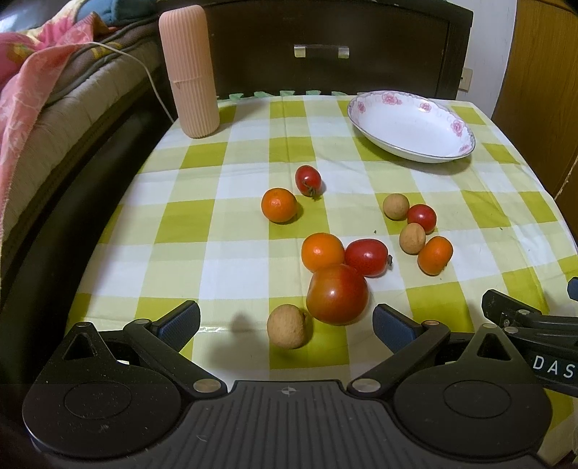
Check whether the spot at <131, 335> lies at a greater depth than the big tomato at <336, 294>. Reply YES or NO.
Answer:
NO
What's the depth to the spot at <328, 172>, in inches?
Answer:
Around 11.7 inches.
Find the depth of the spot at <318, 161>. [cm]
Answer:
Around 30.9 centimetres.
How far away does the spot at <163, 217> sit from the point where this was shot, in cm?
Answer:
The spot at <163, 217> sits about 25.8 centimetres away.
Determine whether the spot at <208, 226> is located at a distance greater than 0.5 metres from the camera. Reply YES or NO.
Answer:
NO
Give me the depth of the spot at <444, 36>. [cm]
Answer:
Approximately 31.1 centimetres.
